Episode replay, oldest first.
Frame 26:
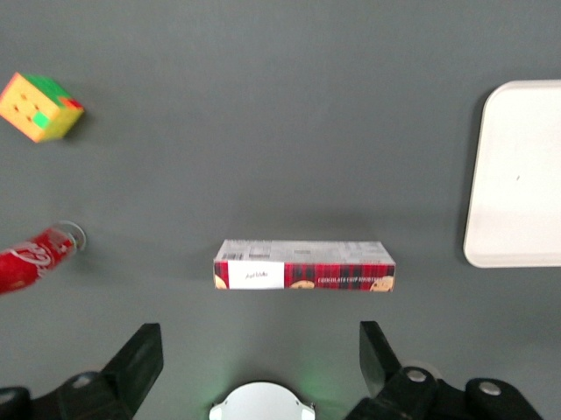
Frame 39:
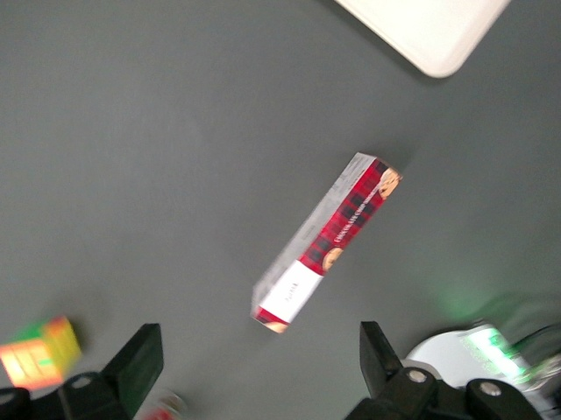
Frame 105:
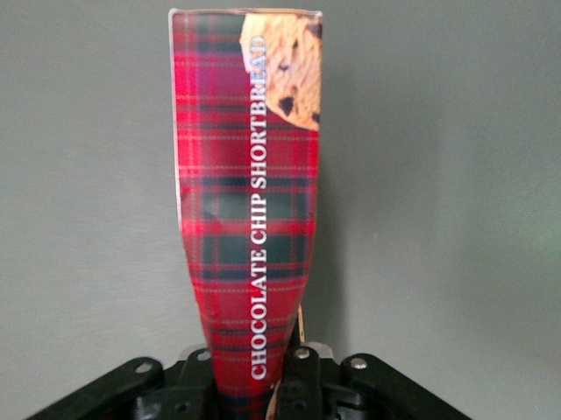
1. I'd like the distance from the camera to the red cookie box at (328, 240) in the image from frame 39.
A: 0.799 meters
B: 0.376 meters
B
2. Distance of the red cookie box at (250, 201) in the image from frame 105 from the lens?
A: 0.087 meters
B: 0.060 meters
A
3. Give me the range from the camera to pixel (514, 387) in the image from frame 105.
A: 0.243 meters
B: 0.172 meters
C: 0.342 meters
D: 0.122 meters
A
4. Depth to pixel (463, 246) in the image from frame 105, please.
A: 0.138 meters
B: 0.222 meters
B
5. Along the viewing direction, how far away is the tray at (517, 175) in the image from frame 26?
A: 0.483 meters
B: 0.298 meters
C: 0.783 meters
A
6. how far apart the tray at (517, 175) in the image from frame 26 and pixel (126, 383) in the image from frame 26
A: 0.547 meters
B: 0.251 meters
A
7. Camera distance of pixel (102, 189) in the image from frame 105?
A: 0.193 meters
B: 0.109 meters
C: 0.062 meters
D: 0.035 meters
A
